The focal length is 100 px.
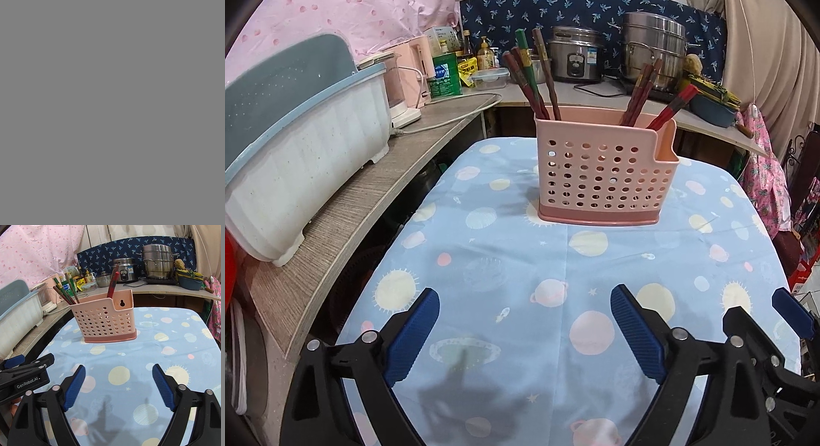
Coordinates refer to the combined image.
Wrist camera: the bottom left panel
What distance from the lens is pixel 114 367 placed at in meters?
0.260

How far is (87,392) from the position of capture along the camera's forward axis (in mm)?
221

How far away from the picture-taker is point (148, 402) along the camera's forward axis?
169mm

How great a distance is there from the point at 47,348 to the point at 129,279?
2.888ft

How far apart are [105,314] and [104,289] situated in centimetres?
66.9

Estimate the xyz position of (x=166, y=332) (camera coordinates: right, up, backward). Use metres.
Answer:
(0.186, 0.012, -0.318)

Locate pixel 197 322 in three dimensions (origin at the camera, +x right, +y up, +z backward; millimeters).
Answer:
(354, 59, -321)

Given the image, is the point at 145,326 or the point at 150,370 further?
the point at 145,326

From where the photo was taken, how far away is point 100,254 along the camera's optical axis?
1003mm

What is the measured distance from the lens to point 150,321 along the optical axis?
0.388 meters

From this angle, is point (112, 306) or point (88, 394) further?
point (112, 306)

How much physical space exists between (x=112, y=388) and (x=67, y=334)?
335mm

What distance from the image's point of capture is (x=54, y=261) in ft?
2.564

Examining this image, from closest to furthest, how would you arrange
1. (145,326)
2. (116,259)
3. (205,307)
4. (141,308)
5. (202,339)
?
(202,339)
(145,326)
(141,308)
(205,307)
(116,259)

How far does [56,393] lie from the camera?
6.4 centimetres

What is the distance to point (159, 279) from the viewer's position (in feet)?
2.365

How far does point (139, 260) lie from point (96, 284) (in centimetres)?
56.1

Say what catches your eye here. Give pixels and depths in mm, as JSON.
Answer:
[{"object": "pink perforated utensil holder", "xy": [105, 320], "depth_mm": 301}, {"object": "blue planet-print tablecloth", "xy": [169, 343], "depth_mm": 275}]
